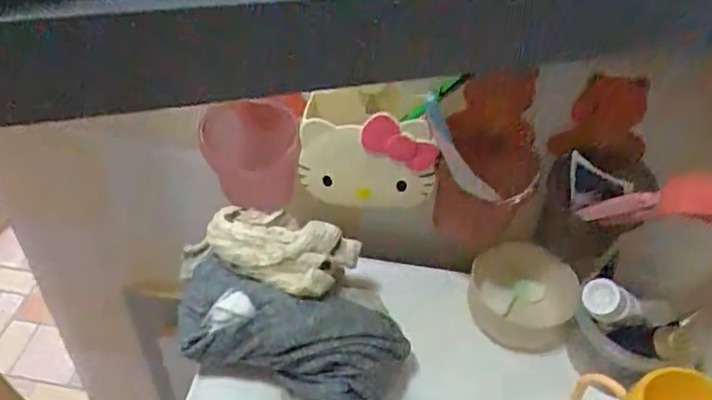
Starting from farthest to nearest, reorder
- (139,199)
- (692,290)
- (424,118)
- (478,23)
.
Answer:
(139,199) → (692,290) → (424,118) → (478,23)

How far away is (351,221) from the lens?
0.635 m

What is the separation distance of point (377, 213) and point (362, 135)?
0.359 feet

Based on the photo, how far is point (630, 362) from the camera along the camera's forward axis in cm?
53.6

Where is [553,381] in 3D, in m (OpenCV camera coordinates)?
(0.194, 0.178, 0.595)

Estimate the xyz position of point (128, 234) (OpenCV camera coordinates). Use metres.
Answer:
(-0.336, 0.051, 0.892)

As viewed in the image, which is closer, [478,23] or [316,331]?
[478,23]

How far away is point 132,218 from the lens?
0.879 metres

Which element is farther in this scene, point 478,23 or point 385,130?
point 385,130

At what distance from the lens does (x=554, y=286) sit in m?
0.644

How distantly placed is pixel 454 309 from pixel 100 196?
541 mm

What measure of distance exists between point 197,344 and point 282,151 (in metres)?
0.213

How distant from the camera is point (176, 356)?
0.545m

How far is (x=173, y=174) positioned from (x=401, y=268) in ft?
1.111

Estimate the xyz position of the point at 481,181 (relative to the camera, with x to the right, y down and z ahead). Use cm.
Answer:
(11.4, -1.7, 55.1)

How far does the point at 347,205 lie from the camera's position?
61.2 cm

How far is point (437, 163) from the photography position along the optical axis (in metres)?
0.547

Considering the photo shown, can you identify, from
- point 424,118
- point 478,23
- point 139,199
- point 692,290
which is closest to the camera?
point 478,23

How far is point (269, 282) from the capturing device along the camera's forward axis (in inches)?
20.71

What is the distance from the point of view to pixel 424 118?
1.650 feet

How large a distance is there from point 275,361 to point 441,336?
0.195 metres

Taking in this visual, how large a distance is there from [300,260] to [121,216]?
0.465 meters
